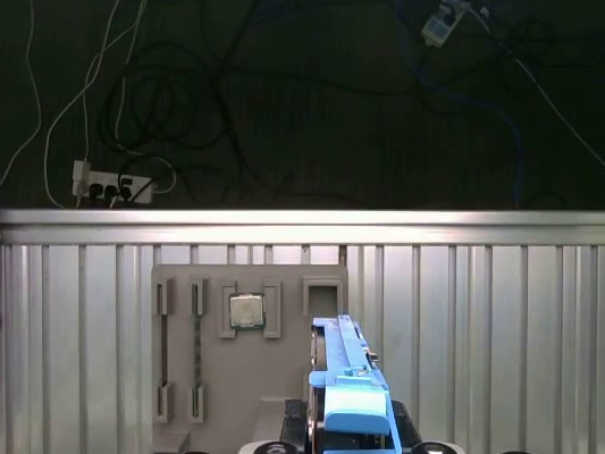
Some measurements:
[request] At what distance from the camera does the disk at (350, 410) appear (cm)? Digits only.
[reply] 12.3
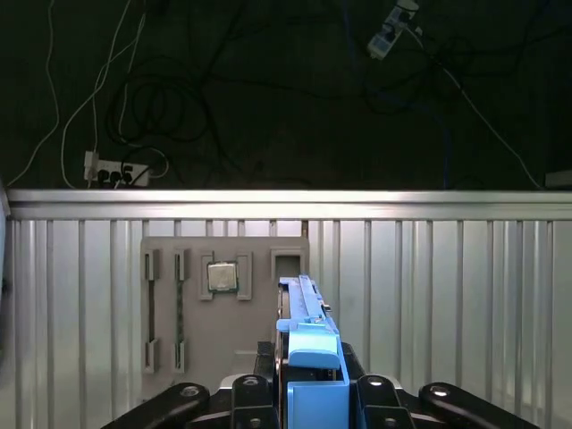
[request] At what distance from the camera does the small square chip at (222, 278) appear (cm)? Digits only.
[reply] 42.3
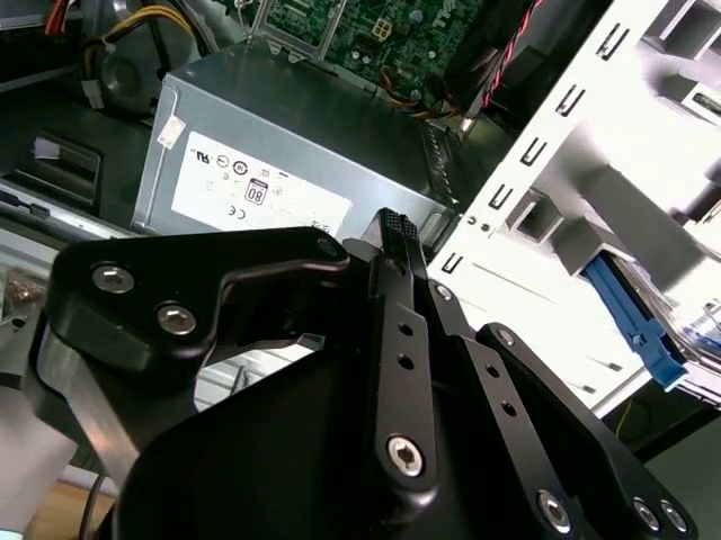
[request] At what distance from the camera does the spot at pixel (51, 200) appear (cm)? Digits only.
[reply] 20.9
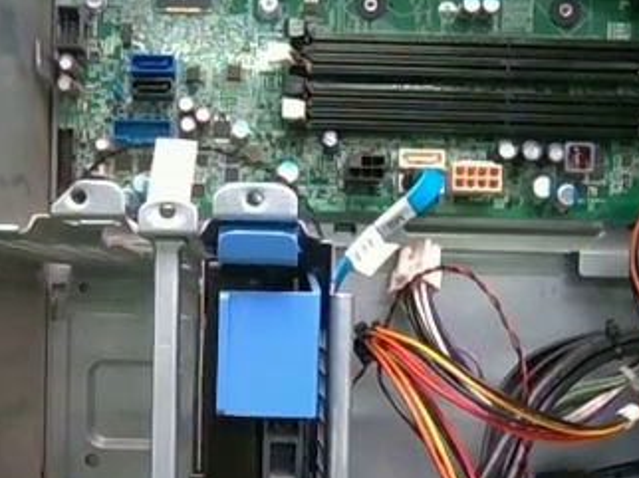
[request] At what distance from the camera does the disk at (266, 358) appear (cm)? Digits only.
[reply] 16.0
